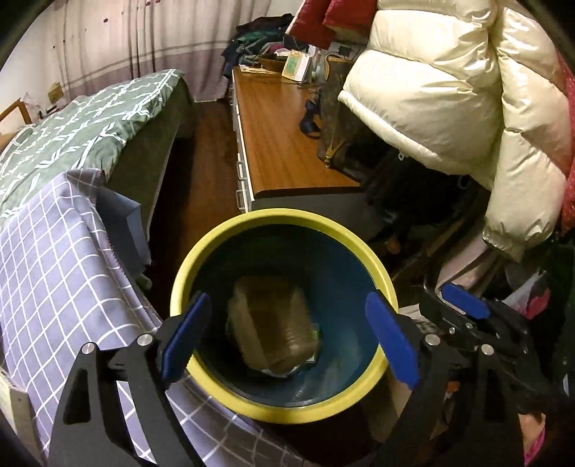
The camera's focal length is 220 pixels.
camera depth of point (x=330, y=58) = 0.430 m
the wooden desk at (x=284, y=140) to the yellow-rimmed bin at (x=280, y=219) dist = 0.444 m
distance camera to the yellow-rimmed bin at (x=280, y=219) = 0.271 m
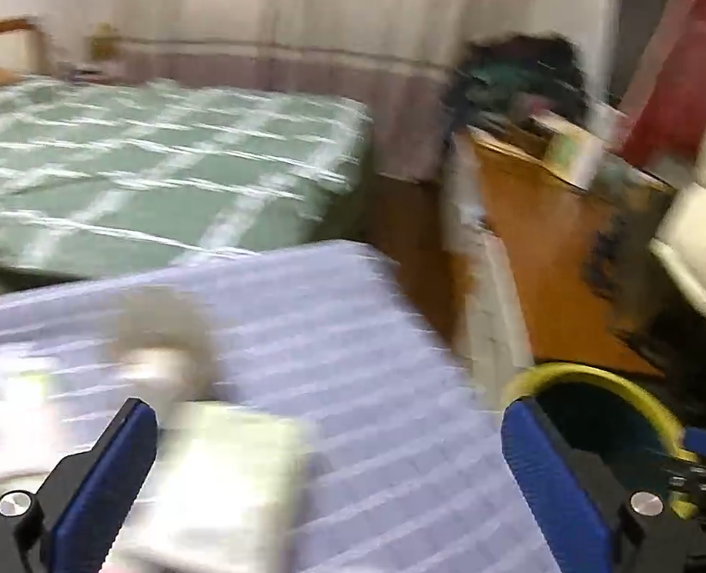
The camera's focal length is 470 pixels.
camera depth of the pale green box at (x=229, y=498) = 0.240 m
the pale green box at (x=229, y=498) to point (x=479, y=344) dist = 0.928 m
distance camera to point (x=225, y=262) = 0.455 m
